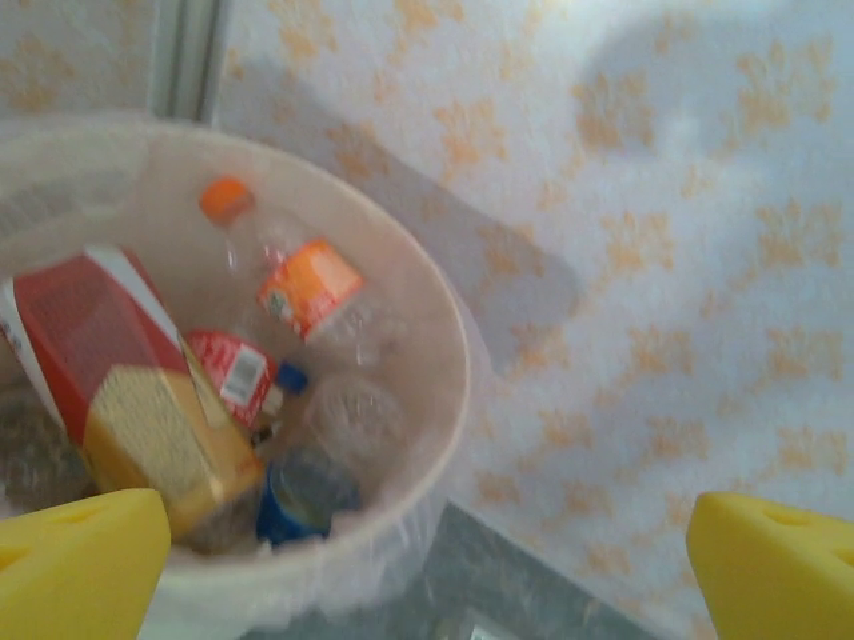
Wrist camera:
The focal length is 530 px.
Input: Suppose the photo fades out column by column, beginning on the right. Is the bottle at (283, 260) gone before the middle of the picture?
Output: no
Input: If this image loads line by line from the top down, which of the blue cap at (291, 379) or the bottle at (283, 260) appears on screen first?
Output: the bottle
